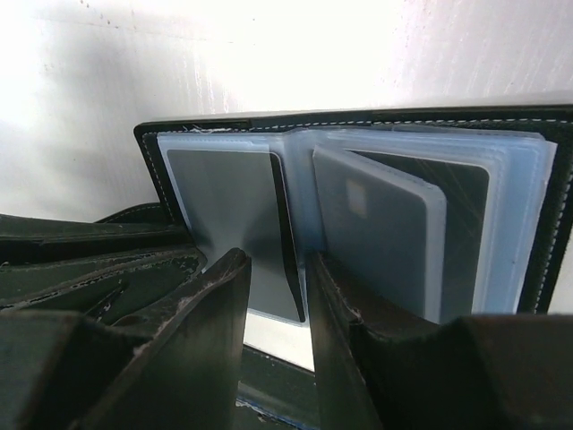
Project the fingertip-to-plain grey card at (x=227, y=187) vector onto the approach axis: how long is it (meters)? 0.018
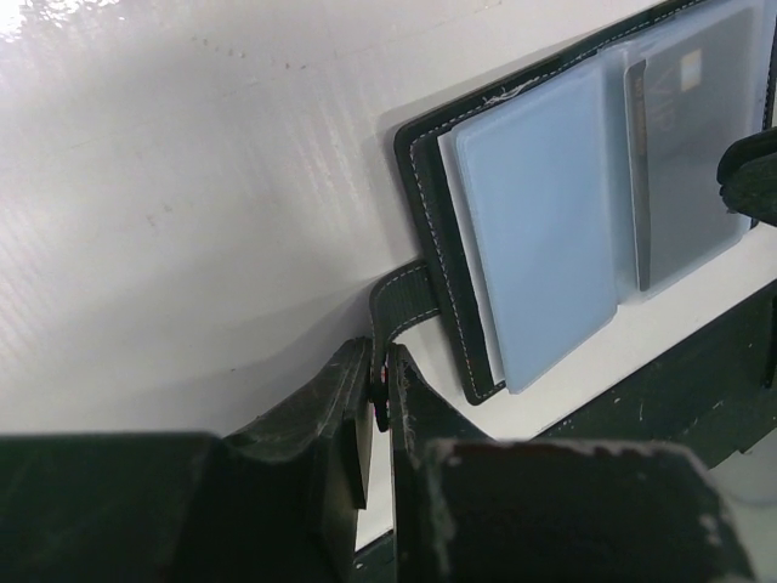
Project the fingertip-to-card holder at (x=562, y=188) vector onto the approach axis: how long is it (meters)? 0.039
